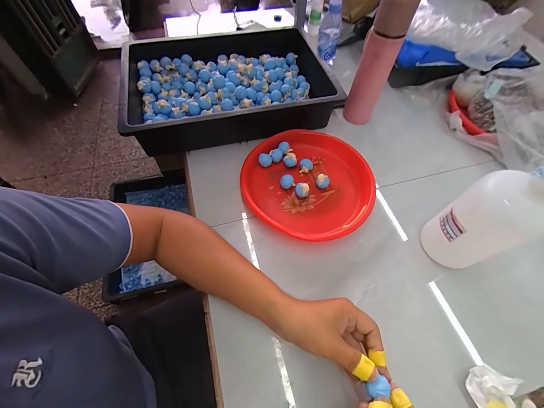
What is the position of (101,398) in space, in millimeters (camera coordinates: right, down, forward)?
(-207, 236, 304)

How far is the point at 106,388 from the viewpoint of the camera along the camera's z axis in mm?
313

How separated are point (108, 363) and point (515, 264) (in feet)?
2.112

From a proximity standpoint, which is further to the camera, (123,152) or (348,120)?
(123,152)

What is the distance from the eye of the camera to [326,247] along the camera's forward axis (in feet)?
1.460

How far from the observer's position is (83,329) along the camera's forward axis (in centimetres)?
28.8

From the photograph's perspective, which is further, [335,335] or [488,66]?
[488,66]

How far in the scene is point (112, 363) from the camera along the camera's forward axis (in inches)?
12.99

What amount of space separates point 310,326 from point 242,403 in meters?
0.151

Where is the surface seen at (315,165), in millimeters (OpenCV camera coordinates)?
(92, -82, 536)

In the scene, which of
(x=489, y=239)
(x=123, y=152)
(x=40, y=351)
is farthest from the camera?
(x=123, y=152)

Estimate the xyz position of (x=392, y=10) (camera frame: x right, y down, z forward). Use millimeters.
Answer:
(203, -326, 421)

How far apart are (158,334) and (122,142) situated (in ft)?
4.153

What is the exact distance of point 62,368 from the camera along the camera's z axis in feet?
0.840

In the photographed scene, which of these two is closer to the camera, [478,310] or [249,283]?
[249,283]

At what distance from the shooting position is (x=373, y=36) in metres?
0.463

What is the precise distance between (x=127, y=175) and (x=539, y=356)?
1629mm

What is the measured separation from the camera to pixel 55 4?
138.9 cm

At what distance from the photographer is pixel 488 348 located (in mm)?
364

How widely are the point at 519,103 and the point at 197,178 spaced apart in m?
0.729

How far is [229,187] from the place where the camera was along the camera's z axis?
0.501 m

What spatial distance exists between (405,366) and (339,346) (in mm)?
143

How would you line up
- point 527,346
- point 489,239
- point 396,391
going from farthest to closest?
point 527,346 → point 489,239 → point 396,391
